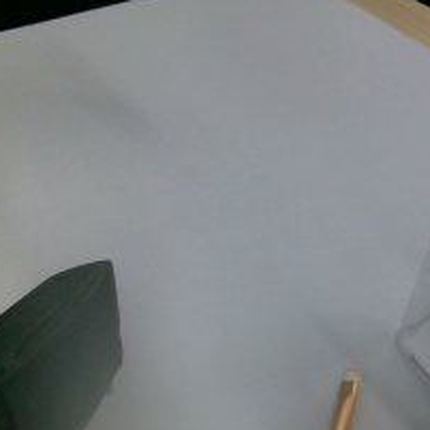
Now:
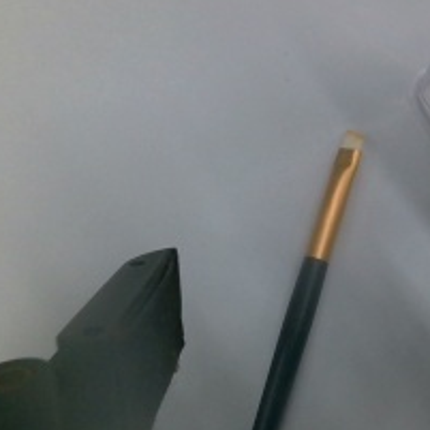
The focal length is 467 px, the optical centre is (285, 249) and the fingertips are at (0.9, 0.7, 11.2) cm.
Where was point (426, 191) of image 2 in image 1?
[414, 415]
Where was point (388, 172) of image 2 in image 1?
[382, 399]
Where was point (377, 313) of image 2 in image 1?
out of view
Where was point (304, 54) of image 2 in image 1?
[311, 313]
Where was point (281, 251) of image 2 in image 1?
out of view
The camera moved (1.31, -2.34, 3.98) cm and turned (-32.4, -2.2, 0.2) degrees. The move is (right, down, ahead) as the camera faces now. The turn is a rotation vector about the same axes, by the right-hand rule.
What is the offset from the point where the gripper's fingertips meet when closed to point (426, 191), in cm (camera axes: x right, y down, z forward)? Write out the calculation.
Match in image 1: (414, 415)
Lens distortion: small
Without the rotation = (414, 415) rotated by (32.4, 2.2, -0.2) degrees = (429, 142)
Parallax in y = 142 − 191 = -49 px
Pixels from centre = 142 − 249 = -107 px
Depth = (focal length × move down − pixels from centre × move ahead) ÷ parallax = (467 × (-2.34) − (-107) × 3.98) ÷ (-49) = (-1092.78 − (-425.86)) ÷ (-49) = -666.92 ÷ (-49) = 13.6 cm
Right of the camera = (x − centre x) × depth ÷ focal length = (426 − 285) × 13.6 ÷ 467 = 4.1 cm
Down from the camera = (y − centre y) × depth ÷ focal length = (191 − 249) × 13.6 ÷ 467 = -1.7 cm
From the fingertips = (right, down, depth) − fingertips = (4.1, -1.7, 13.6) − (0.9, 0.7, 11.2) = (3.2, -2.4, 2.4) cm
Between the fingers? no
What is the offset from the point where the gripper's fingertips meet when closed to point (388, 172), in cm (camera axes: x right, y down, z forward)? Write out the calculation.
Match in image 1: (382, 399)
Lens distortion: small
Without the rotation = (382, 399) rotated by (32.4, 2.2, -0.2) degrees = (400, 127)
Parallax in y = 127 − 172 = -45 px
Pixels from centre = 127 − 249 = -122 px
Depth = (focal length × move down − pixels from centre × move ahead) ÷ parallax = (467 × (-2.34) − (-122) × 3.98) ÷ (-45) = (-1092.78 − (-485.56)) ÷ (-45) = -607.22 ÷ (-45) = 13.5 cm
Right of the camera = (x − centre x) × depth ÷ focal length = (388 − 285) × 13.5 ÷ 467 = 3.0 cm
Down from the camera = (y − centre y) × depth ÷ focal length = (172 − 249) × 13.5 ÷ 467 = -2.2 cm
From the fingertips = (right, down, depth) − fingertips = (3.0, -2.2, 13.5) − (0.9, 0.7, 11.2) = (2.1, -2.9, 2.3) cm
Between the fingers? no
